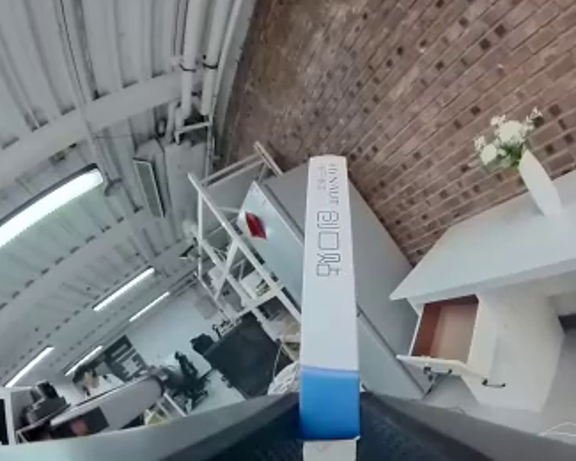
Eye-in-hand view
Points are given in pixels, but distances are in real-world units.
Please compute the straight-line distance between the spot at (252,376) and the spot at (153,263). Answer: Approximately 412.4 cm.
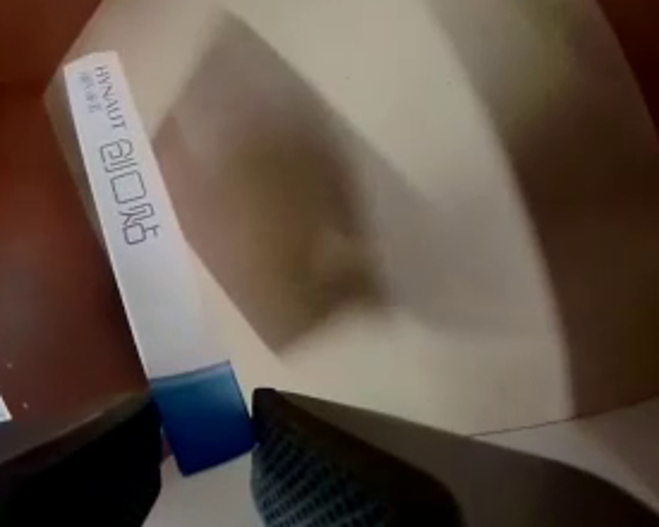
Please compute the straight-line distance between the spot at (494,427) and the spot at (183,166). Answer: Approximately 17.3 cm.
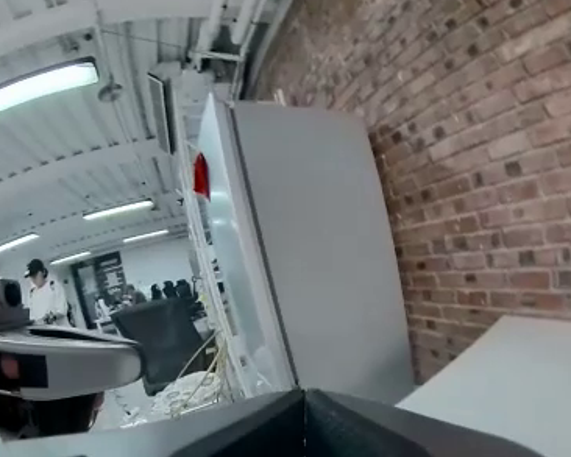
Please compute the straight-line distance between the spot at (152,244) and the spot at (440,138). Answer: Approximately 508.0 cm.
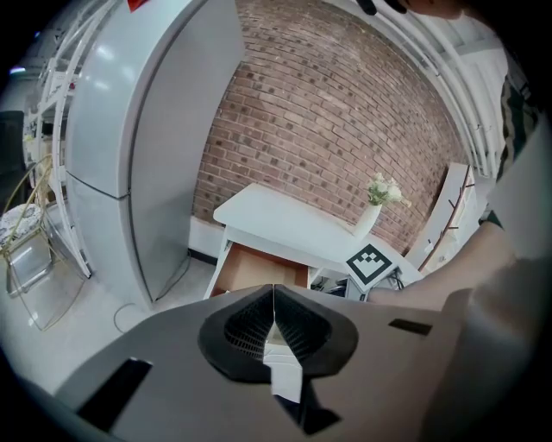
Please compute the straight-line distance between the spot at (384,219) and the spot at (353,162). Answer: Approximately 60.6 cm.
